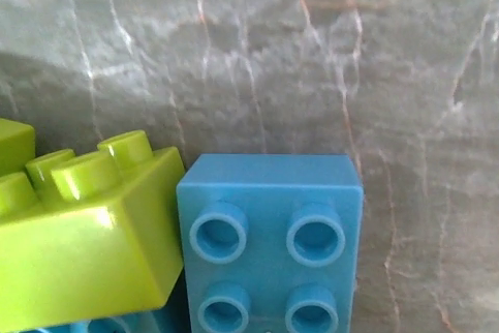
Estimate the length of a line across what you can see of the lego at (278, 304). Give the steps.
Physical span ≈ 3.1 cm
Edges: (189, 303), (351, 305)
Span in pixels = √((351 - 189)² + (305 - 303)²) = 162 px
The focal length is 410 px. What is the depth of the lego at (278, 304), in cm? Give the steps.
Distance = focal length · physical span / span in pixels = 410 · 3.1 / 162 = 7.8 cm
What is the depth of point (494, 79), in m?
0.07
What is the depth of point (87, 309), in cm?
6.6
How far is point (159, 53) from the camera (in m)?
0.08
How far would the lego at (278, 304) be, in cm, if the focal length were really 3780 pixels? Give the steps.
Distance = focal length · physical span / span in pixels = 3780 · 3.1 / 162 = 72.3 cm
